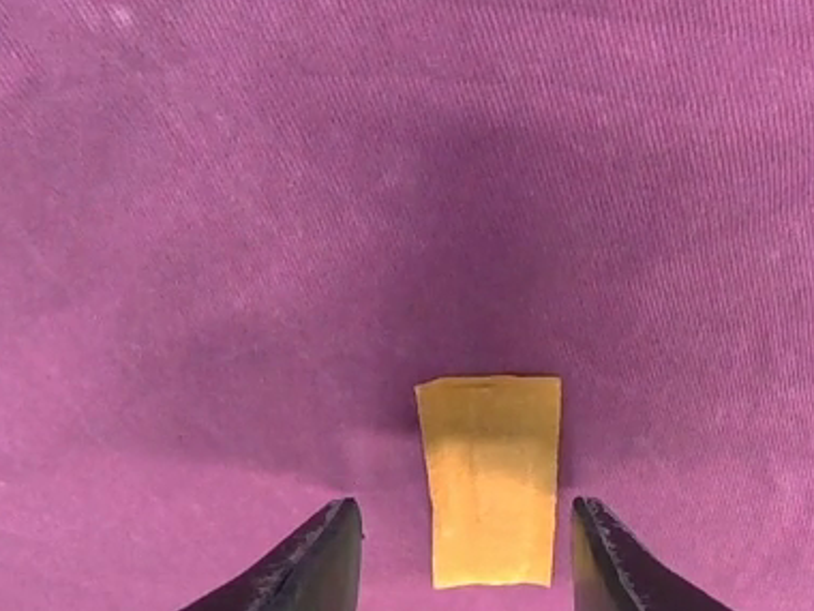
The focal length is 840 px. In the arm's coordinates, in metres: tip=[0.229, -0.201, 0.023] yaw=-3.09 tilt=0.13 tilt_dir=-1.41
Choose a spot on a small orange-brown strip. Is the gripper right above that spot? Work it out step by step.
Small orange-brown strip: at (491, 429)
Going straight down, the gripper lands at: (469, 476)
Error right in the image: about 0.004 m
Error up in the image: about 0.012 m
Image right, in the arm's axes = (cos(yaw), sin(yaw)) = (cos(-3.09), sin(-3.09)) = (-0.999, -0.052)
Image up, in the arm's axes = (-sin(yaw), cos(yaw)) = (0.052, -0.999)
Move = error right * image right + error up * image up = 0.004 * (-0.999, -0.052) + 0.012 * (0.052, -0.999) = (-0.003, -0.012) m
Goal = tip + move = (0.229, -0.201) + (-0.003, -0.012) = (0.226, -0.213) m
Length of the move = sqrt((-0.003)^2 + (-0.012)^2) = 0.012 m
Lined up (within 0.02 m)? 0.012 < 0.02, so yes
